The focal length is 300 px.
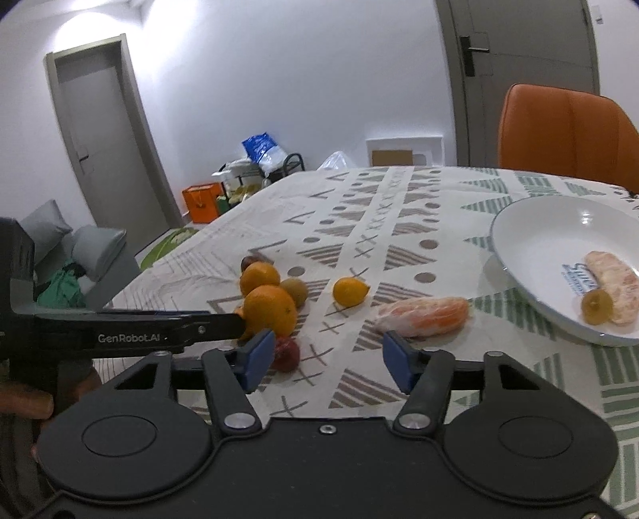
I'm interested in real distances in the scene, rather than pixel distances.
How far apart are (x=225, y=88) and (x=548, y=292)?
2.260 meters

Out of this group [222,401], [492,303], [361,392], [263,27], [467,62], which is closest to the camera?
[222,401]

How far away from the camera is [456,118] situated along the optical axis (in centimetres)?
136.1

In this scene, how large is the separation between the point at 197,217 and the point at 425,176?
8.077 ft

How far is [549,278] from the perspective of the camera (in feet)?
0.660

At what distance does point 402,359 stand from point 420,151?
1662 mm

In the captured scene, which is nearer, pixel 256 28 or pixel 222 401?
pixel 222 401

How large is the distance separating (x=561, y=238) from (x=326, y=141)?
1.732 m

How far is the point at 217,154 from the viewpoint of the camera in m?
2.172

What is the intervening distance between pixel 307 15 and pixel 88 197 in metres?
2.082

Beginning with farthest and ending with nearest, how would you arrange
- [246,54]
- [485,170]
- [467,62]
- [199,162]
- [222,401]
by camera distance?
[199,162], [246,54], [467,62], [485,170], [222,401]

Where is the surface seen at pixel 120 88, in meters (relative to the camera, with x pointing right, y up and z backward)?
(-1.829, 1.539, -1.795)

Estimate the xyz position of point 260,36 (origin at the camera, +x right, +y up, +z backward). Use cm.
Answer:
(-43.2, 146.8, -147.2)

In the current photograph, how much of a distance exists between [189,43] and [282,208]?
2.243 metres

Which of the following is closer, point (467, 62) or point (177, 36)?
point (467, 62)

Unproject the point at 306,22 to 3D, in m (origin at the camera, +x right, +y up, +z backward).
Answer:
(-0.130, 1.432, -1.335)

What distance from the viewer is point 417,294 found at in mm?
234

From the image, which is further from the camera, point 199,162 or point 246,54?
point 199,162

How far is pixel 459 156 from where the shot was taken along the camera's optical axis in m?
1.476

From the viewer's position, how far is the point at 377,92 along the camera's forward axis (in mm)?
1469

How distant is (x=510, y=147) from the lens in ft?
1.721

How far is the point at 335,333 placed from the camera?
0.717 feet

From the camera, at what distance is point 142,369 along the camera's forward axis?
0.241ft
